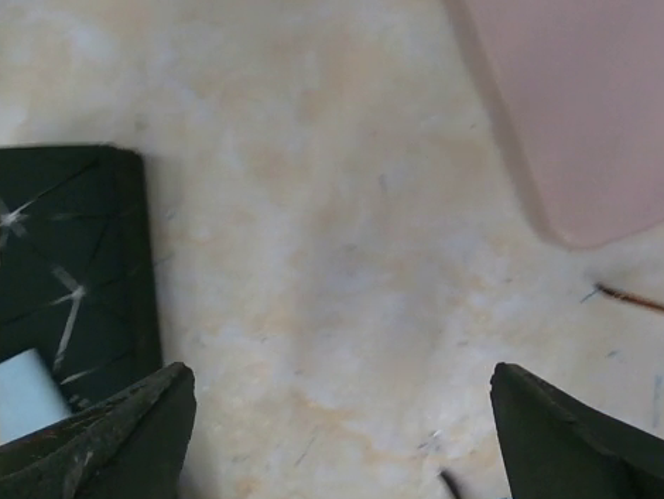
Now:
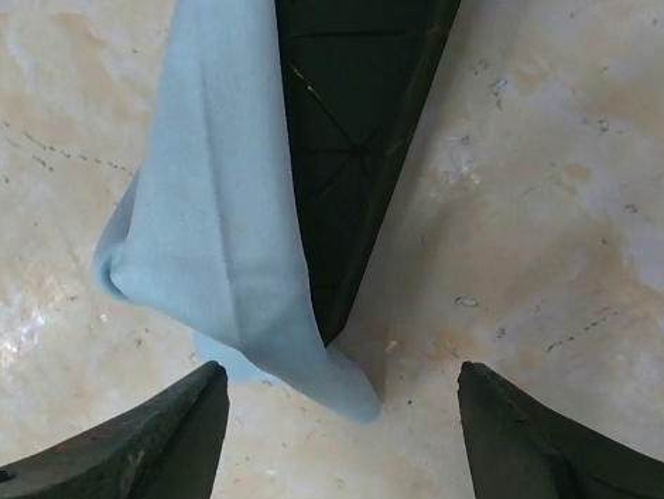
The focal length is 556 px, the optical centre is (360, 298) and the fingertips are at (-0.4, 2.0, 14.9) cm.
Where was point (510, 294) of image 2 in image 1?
[261, 443]
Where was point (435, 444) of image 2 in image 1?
out of view
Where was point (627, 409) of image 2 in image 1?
[353, 478]
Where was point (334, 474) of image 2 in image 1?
out of view
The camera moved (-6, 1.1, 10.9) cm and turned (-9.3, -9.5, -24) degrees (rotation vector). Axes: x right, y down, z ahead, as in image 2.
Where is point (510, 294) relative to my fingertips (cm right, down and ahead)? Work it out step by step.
In image 1: (261, 443)
Lens distortion: small
Corrected for the turn = (261, 443) rotated by (9.3, 9.5, 24) degrees = (323, 319)
Shift in x = 323 - 510 = -187 px
Pixels from centre = 323 - 360 = -37 px
Depth = (focal length * move right - pixels from centre * move ahead) / shift = (556 * (-6) - (-37) * 10.9) / (-187) = (-3336 - (-403.3)) / (-187) = -2932.7 / (-187) = 15.7 cm
Right of the camera = (x - centre x) * depth / focal length = (510 - 360) * 15.7 / 556 = 4.2 cm
Down from the camera = (y - centre y) * depth / focal length = (294 - 298) * 15.7 / 556 = -0.1 cm
Offset = (right, down, depth) - fingertips = (4.2, -0.1, 15.7) - (-0.4, 2.0, 14.9) = (4.6, -2.1, 0.8) cm
Would closing now pinch that exact spot? no
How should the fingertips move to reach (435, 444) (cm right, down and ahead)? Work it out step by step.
In image 1: out of view, so can't triangulate
Depth by eye: about 17.2 cm
Right of the camera = (x - centre x) * depth / focal length = (435 - 360) * 17.2 / 556 = 2.3 cm
Down from the camera = (y - centre y) * depth / focal length = (444 - 298) * 17.2 / 556 = 4.5 cm
Offset = (right, down, depth) - fingertips = (2.3, 4.5, 17.2) - (-0.4, 2.0, 14.9) = (2.7, 2.5, 2.3) cm
Would closing now pinch that exact spot? no
